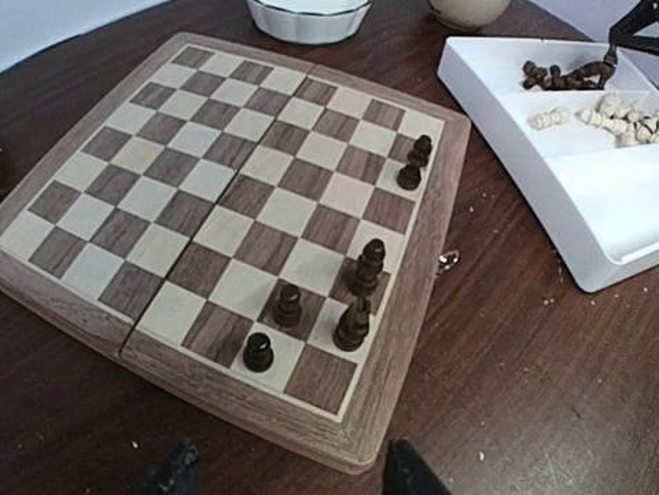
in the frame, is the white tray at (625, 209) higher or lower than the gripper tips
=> higher
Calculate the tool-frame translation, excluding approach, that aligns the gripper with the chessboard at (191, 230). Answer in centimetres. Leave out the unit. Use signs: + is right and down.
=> (-6.3, 3.3)
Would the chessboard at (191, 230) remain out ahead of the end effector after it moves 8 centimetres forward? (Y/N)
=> Y
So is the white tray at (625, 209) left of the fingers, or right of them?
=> right
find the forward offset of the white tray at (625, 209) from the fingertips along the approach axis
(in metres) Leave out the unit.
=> 0.258
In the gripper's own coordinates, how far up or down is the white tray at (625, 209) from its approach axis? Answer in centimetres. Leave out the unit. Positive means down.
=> 4.4
